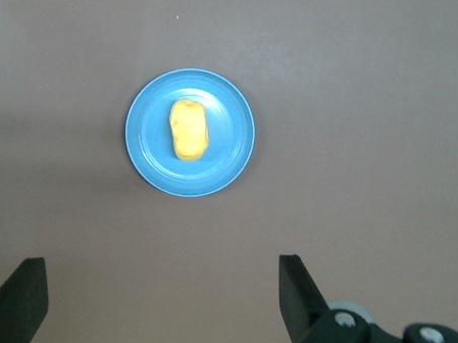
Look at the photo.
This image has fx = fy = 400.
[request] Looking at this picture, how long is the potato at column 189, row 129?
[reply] 8.9 cm.
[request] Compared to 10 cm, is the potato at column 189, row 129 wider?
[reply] No.
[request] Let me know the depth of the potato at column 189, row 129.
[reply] 57.5 cm.
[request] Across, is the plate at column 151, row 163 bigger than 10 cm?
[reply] Yes.
